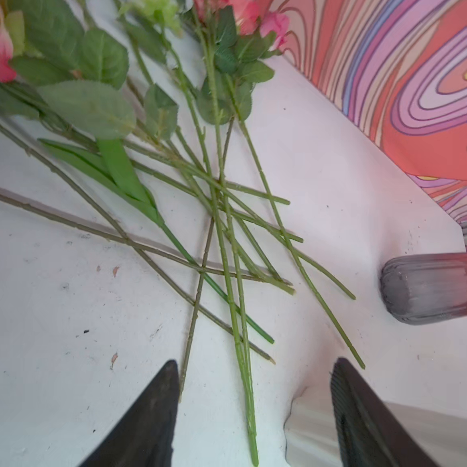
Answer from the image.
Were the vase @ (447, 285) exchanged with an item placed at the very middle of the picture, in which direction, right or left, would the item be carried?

right

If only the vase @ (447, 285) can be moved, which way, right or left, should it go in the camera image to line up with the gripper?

left

